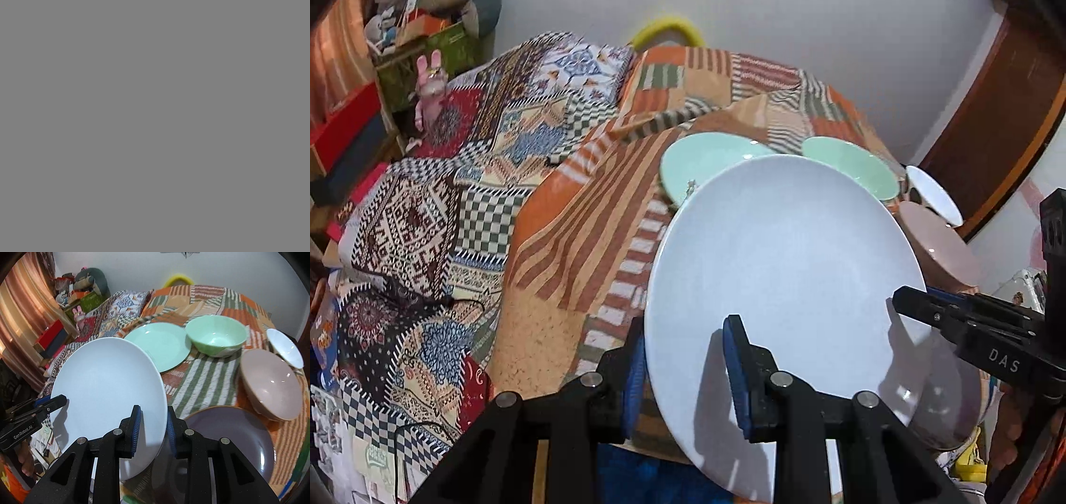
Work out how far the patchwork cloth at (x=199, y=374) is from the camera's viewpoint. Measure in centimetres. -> 21.0 centimetres
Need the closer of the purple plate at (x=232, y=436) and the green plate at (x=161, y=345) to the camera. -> the purple plate
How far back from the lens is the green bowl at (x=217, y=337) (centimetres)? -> 25.3 centimetres
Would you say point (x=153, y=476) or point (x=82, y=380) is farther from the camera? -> point (x=82, y=380)
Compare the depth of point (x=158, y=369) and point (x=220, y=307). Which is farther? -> point (x=220, y=307)
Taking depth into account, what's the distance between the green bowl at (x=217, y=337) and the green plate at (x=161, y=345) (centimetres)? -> 14.7 centimetres
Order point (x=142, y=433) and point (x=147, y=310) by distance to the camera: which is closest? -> point (x=142, y=433)
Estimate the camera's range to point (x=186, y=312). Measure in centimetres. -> 39.2 centimetres
